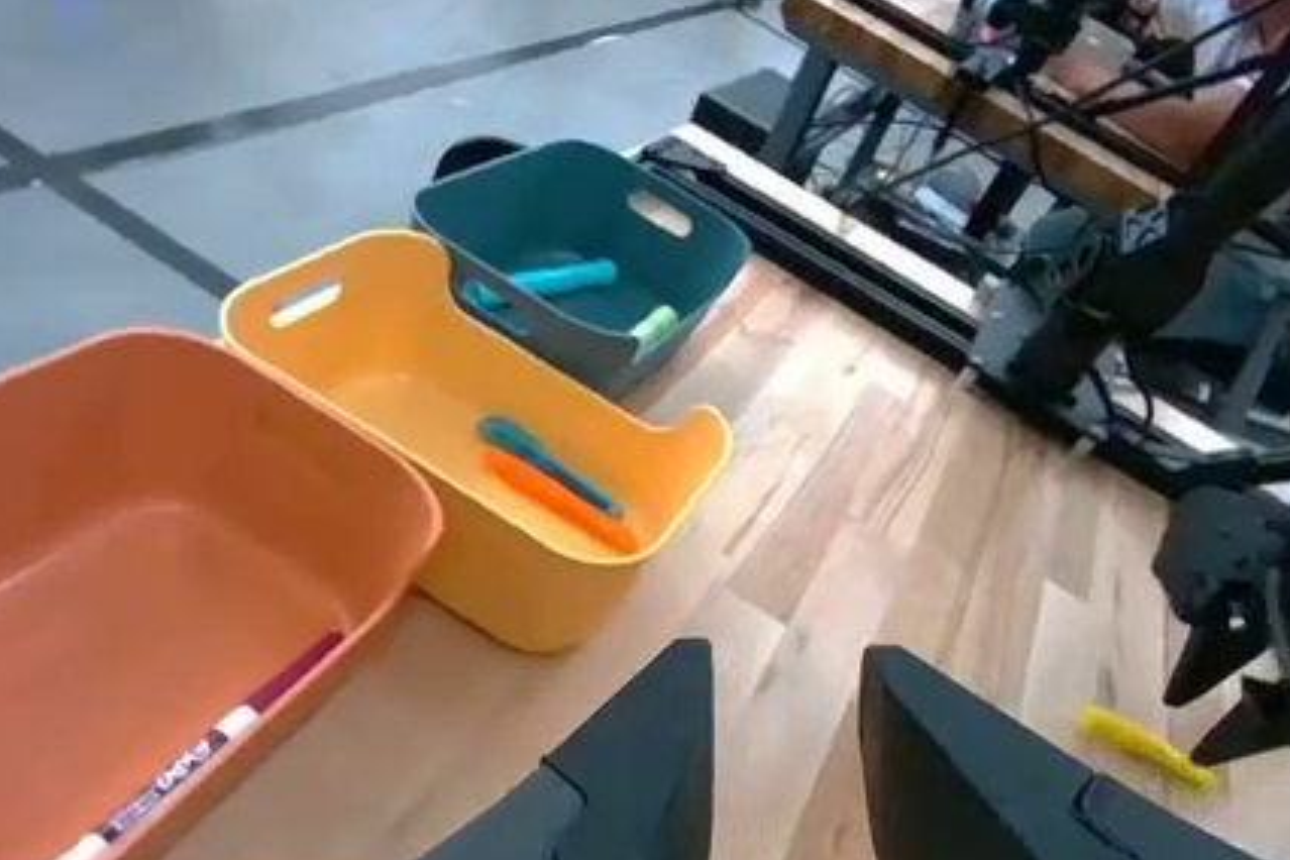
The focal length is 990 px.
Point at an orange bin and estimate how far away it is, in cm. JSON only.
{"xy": [65, 555], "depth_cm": 36.7}
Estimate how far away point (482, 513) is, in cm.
36.8
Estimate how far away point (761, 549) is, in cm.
54.3
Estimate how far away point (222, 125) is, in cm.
226.5
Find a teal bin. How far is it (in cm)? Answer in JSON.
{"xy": [558, 207], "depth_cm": 64.8}
